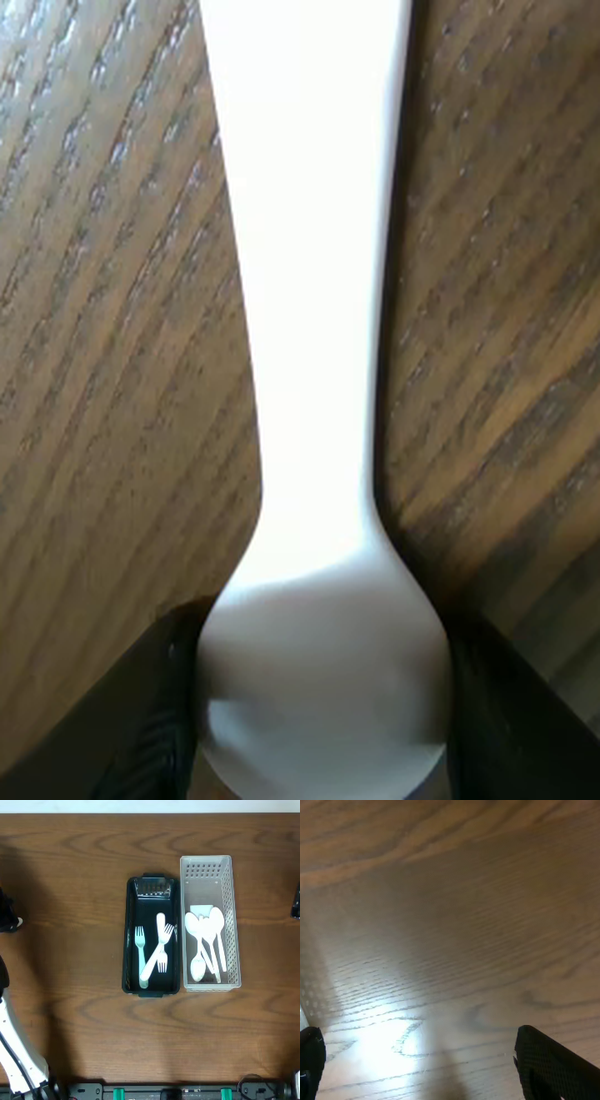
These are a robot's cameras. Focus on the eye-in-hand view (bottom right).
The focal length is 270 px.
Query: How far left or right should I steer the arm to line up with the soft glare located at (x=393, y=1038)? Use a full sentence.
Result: Seen from the wrist camera, the soft glare located at (x=393, y=1038) is offset from the fingertips by 2.7 cm to the left.
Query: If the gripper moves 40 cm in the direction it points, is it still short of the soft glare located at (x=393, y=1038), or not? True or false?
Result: false
